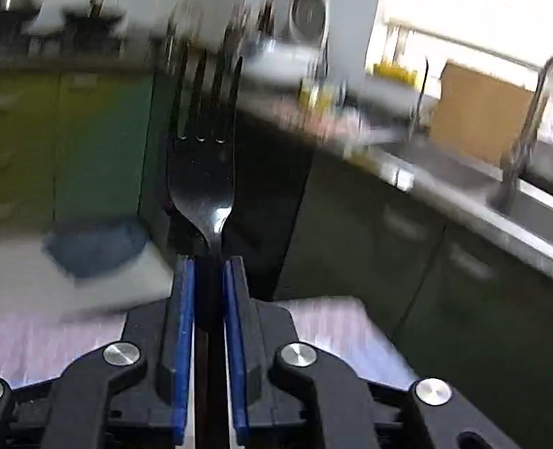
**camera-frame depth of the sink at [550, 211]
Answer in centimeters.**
About 101.9 cm

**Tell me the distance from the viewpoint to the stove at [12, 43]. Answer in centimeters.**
About 138.3 cm

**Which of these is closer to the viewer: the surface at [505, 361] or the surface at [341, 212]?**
The surface at [505, 361]

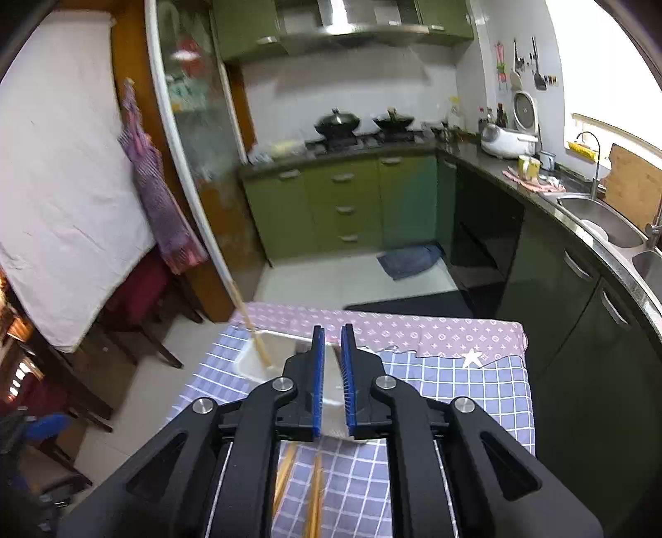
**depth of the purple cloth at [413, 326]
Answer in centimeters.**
About 44.6 cm

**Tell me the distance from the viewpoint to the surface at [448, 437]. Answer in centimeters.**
About 6.0 cm

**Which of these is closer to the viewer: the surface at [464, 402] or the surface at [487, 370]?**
The surface at [464, 402]

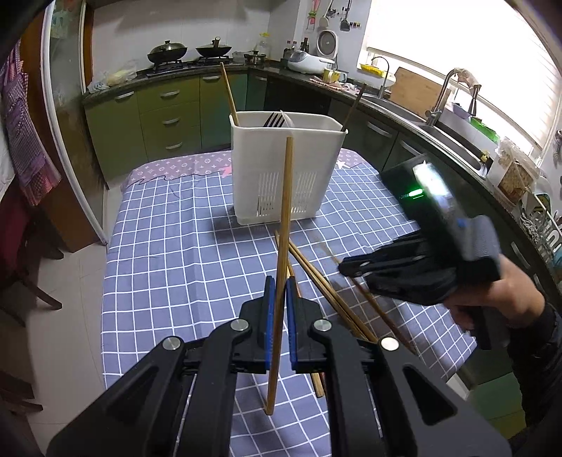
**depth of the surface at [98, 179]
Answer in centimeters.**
About 117.8 cm

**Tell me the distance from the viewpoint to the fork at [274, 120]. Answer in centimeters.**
About 27.0 cm

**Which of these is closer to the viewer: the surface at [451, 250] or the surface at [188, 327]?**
The surface at [451, 250]

